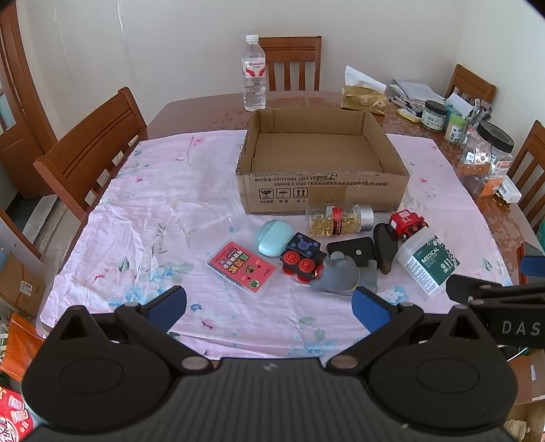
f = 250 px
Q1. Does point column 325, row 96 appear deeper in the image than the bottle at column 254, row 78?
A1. yes

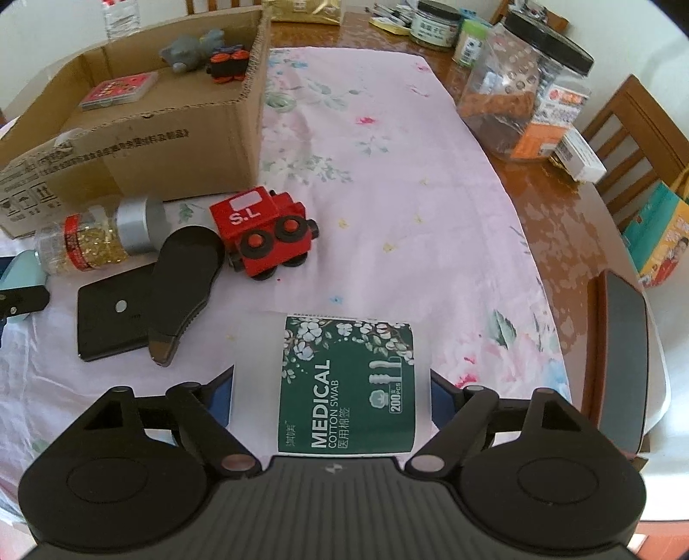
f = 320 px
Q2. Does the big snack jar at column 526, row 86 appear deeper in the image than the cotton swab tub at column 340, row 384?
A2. yes

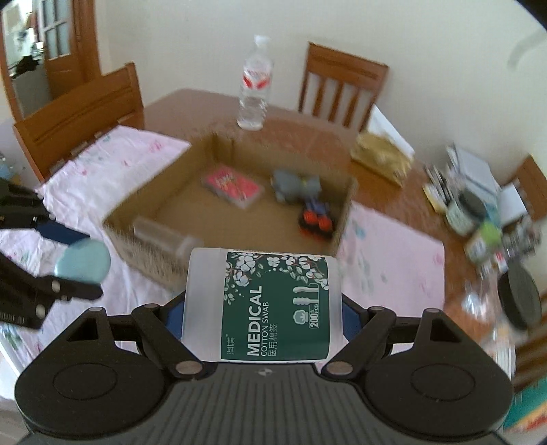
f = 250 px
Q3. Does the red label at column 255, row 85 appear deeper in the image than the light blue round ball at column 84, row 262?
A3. yes

